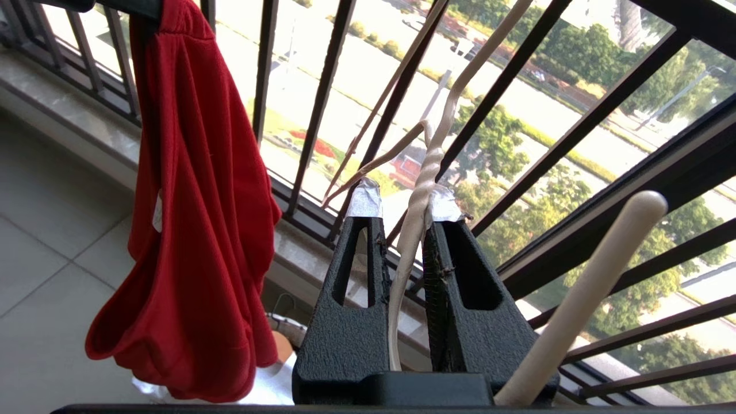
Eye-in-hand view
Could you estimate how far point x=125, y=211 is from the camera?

The camera is 120.0 centimetres from point x=125, y=211.

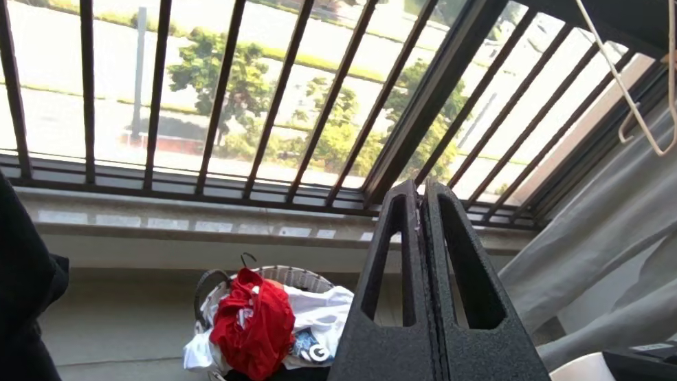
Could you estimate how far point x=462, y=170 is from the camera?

The camera is 161.9 centimetres from point x=462, y=170.

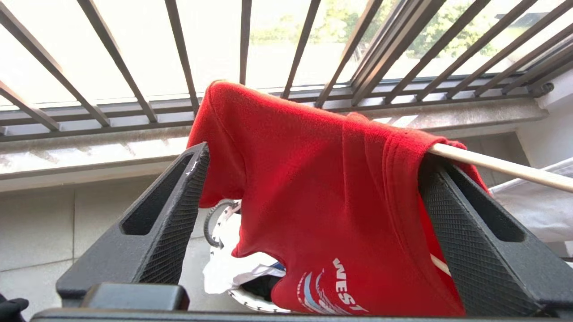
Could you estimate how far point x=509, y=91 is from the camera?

The camera is 118.7 centimetres from point x=509, y=91.

